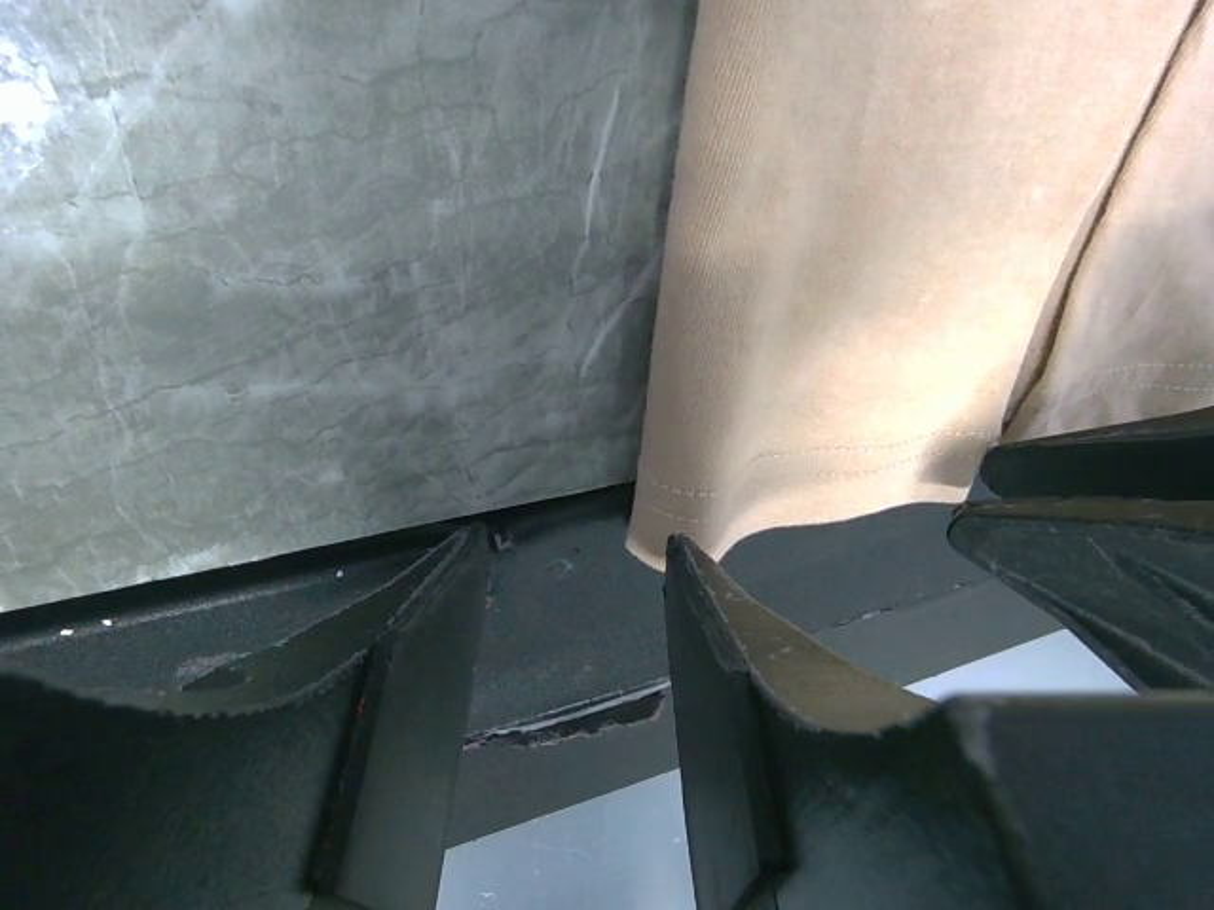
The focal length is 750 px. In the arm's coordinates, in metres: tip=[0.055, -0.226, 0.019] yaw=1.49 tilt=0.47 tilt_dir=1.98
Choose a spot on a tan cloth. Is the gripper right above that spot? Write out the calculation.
Tan cloth: pixel (900, 165)
Spot straight below the gripper: (552, 508)
Offset right in the picture ≈ 0.068 m
Offset up in the picture ≈ 0.065 m
Picture right, in the arm's axes = (cos(yaw), sin(yaw)) = (cos(1.49), sin(1.49)) = (0.081, 0.997)
Picture up, in the arm's axes = (-sin(yaw), cos(yaw)) = (-0.997, 0.081)
Move = offset right * picture right + offset up * picture up = 0.068 * (0.081, 0.997) + 0.065 * (-0.997, 0.081) = (-0.059, 0.073) m
Goal = tip + move = (0.055, -0.226) + (-0.059, 0.073) = (-0.004, -0.153) m
Distance to move = sqrt((-0.059)^2 + 0.073^2) = 0.094 m
Lined up (within 0.02 m)? 0.094 >= 0.02, so no
